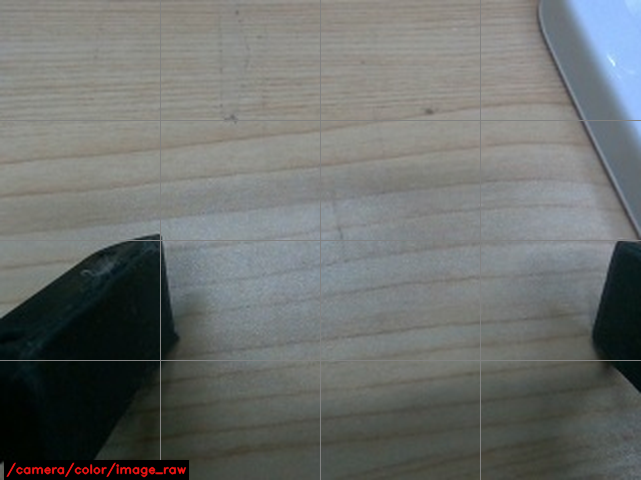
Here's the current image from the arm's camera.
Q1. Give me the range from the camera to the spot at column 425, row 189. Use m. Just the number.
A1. 0.110

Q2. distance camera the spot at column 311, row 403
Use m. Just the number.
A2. 0.091

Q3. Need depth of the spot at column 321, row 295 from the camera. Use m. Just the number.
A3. 0.100

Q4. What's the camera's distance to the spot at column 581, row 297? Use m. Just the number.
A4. 0.097

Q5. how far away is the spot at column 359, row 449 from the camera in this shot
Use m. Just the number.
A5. 0.087

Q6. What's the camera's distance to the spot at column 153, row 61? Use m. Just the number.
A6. 0.133

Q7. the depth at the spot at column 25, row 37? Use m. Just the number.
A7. 0.140

